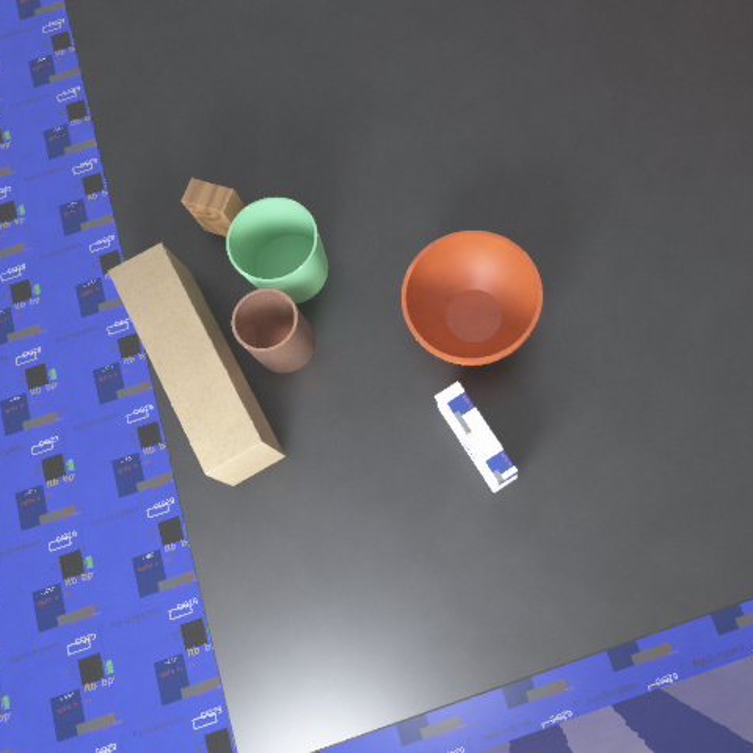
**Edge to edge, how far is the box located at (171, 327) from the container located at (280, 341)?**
2.0 cm

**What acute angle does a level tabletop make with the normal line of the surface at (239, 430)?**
90 deg

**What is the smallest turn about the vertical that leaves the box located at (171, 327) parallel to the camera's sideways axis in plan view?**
62 deg

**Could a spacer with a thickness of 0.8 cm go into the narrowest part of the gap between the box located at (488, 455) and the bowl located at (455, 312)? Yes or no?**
yes

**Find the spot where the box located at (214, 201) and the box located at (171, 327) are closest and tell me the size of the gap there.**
4.8 cm

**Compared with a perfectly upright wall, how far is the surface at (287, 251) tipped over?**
90 deg

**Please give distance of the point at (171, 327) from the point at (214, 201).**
13.2 cm

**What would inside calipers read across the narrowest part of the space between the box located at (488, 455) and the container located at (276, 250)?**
17.0 cm

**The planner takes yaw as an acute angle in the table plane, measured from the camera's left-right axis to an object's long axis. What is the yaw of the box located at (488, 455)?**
59 deg

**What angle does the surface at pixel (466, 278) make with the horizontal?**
43 deg

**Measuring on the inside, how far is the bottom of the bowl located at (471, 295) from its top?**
5.5 cm

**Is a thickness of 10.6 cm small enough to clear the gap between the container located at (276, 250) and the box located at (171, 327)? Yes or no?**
no

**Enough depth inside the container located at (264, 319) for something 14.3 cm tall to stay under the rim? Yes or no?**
no

